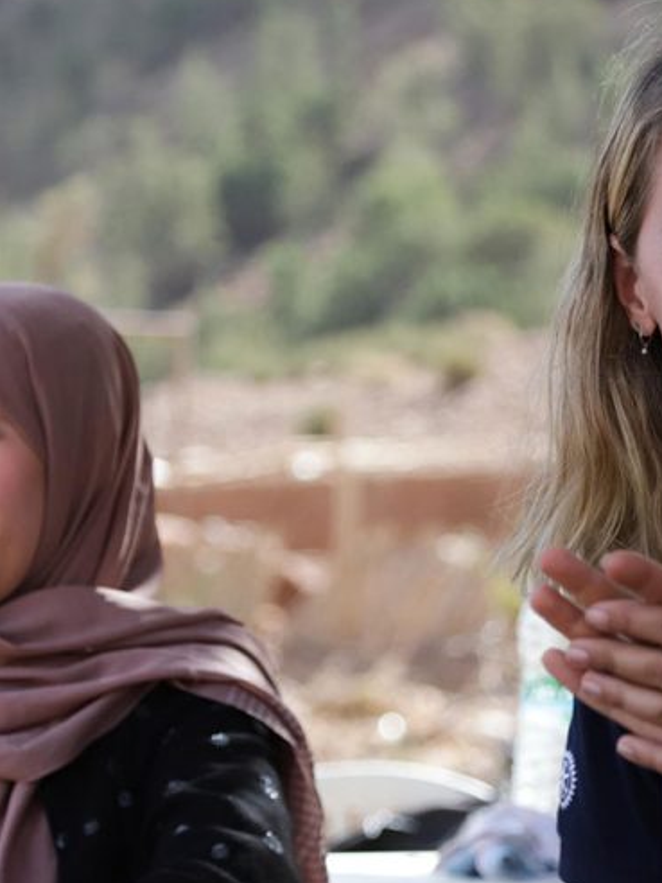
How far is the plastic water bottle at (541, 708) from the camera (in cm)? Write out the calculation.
Edge pixels: (545, 620), (537, 811)
Real size ≈ 31.3 cm
Size in the image = sqrt((545 - 537)^2 + (811 - 620)^2) = 191 px
Focal length ≈ 2200 px
Distance = focal length * real size / size in the image = 2200 * 31.3 / 191 = 360.5 cm
